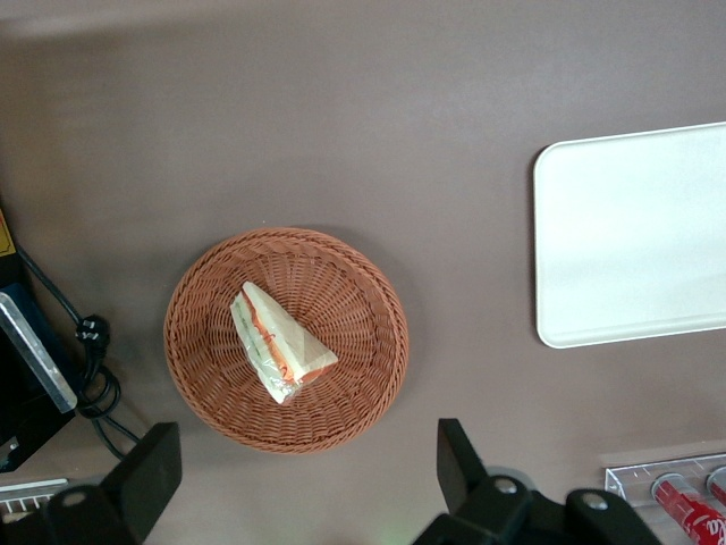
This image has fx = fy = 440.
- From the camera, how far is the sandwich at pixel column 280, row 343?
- 47.7 cm
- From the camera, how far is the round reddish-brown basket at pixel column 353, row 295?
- 55.5 cm
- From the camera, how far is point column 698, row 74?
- 50.9 cm
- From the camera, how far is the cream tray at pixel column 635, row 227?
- 55.2 cm
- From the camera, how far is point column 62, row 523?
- 8.8 cm
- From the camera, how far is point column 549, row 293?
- 57.2 cm
